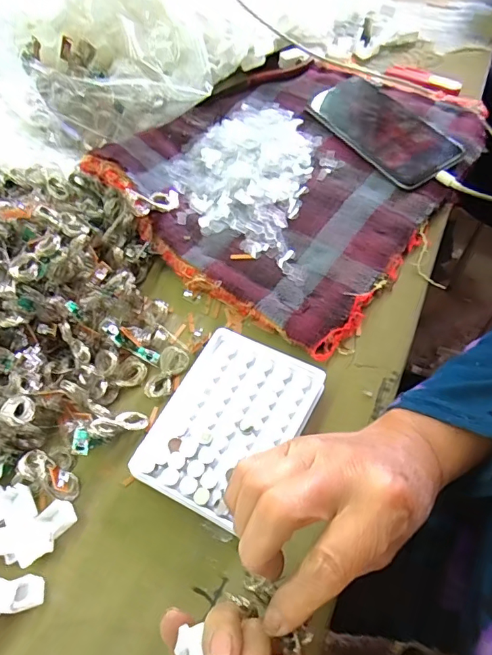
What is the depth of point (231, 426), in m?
0.33
